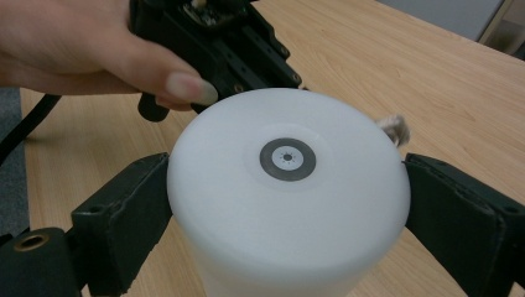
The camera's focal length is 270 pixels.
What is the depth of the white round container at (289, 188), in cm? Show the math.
Physical span ≈ 7.1 cm
Opposite edges: (169, 193), (409, 193)
Span in pixels = 409 - 169 = 240 px
Depth = focal length × physical span / span in pixels = 270 × 7.1 / 240 = 8.0 cm
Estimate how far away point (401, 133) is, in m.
0.14
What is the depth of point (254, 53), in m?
0.16
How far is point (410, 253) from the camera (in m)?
0.19
